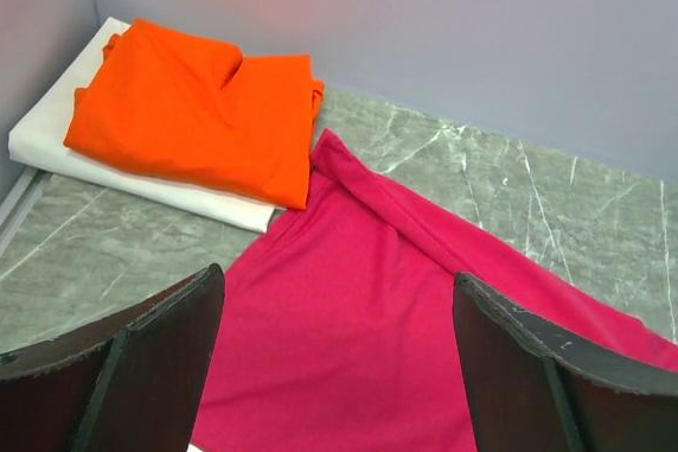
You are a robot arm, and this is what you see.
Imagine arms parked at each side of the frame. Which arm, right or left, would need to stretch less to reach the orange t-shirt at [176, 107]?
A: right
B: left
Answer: B
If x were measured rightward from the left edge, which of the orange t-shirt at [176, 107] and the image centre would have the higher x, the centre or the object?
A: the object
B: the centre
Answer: B
